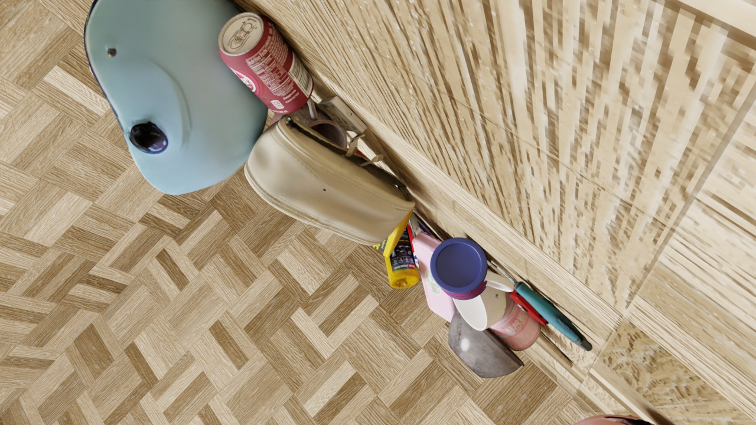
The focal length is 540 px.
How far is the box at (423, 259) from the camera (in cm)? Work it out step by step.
Endpoints: (420, 221), (442, 318)
True size ≈ 18.0 cm
Apparent size = √((442 − 420)² + (318 − 221)²) = 99 px
Depth = focal length × true size / apparent size = 540 × 18.0 / 99 = 98.2 cm
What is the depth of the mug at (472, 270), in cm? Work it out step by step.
Endpoints: (436, 282), (513, 283)
True size ≈ 10.5 cm
Apparent size = √((513 − 436)² + (283 − 282)²) = 77 px
Depth = focal length × true size / apparent size = 540 × 10.5 / 77 = 73.6 cm
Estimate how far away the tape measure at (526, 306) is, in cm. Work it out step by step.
Endpoints: (510, 292), (546, 324)
True size ≈ 6.5 cm
Apparent size = √((546 − 510)² + (324 − 292)²) = 48 px
Depth = focal length × true size / apparent size = 540 × 6.5 / 48 = 73.1 cm
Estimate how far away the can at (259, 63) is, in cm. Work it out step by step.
Endpoints: (228, 19), (303, 105)
True size ≈ 12.4 cm
Apparent size = √((303 − 228)² + (105 − 19)²) = 114 px
Depth = focal length × true size / apparent size = 540 × 12.4 / 114 = 58.7 cm
